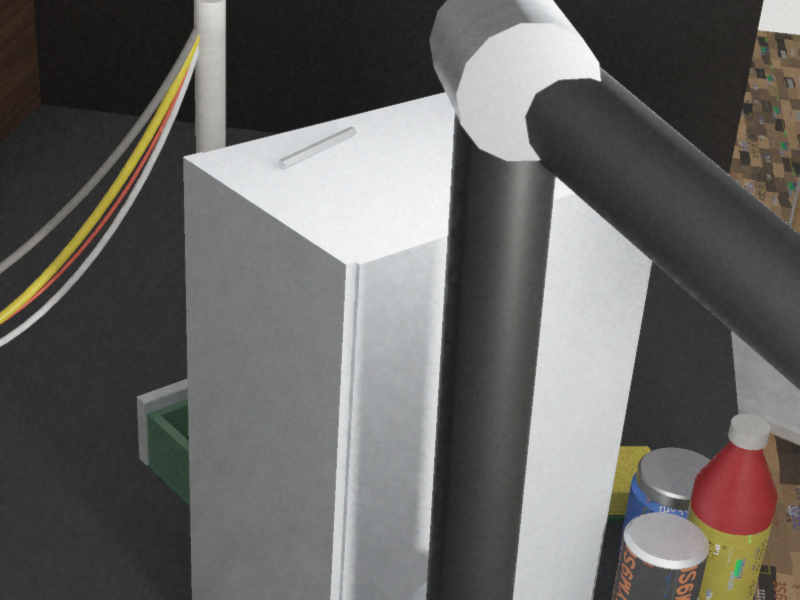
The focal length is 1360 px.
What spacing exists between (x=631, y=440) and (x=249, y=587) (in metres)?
0.519

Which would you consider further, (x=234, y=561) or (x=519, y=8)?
(x=234, y=561)

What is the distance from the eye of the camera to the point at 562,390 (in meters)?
0.968

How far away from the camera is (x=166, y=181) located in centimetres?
183.4

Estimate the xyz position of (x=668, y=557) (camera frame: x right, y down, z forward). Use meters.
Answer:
(0.204, 0.196, 1.033)

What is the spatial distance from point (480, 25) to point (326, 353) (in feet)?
0.869

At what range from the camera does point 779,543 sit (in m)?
2.623

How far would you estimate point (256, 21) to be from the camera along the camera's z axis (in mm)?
1919

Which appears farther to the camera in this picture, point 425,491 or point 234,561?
point 234,561

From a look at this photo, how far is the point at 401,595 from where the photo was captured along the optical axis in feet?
3.106

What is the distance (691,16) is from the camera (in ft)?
5.948

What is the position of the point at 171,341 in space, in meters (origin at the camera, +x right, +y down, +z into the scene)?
(-0.250, 0.045, 1.484)

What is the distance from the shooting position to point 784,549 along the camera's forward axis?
260.8 centimetres

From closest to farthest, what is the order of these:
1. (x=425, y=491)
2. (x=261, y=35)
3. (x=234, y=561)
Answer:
(x=425, y=491) < (x=234, y=561) < (x=261, y=35)

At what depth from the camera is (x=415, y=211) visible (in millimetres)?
842

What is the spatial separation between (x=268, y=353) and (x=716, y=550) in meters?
0.423

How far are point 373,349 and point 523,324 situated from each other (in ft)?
0.458

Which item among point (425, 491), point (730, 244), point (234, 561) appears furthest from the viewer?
point (234, 561)

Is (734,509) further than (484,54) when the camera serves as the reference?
Yes

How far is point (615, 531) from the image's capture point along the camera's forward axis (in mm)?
1248

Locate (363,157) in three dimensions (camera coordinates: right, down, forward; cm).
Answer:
(-2.4, -9.5, 90.8)

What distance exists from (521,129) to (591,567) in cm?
56.8

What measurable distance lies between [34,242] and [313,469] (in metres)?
0.395
